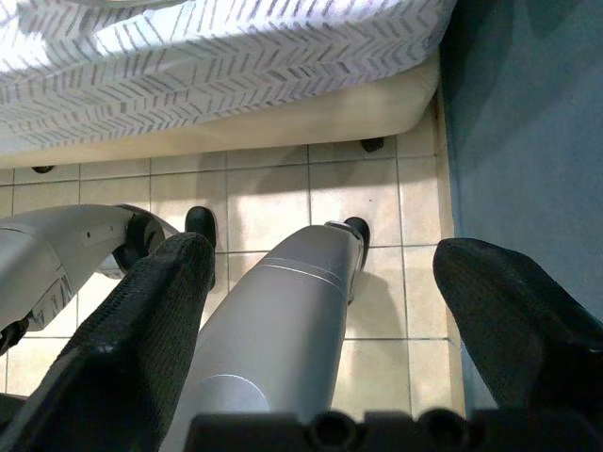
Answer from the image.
The Euclidean distance from the surface at (382, 204) to the surface at (302, 240) measures 43cm.
In this image, the depth of the surface at (302, 240) is roughly 31cm.
The photo places the surface at (382, 204) at a depth of 71cm.
Comparing how far the surface at (301, 305) and the surface at (153, 235) are from the camera, the nearer is the surface at (301, 305).
Along the camera's viewing axis, the surface at (572, 317) is 6cm out.
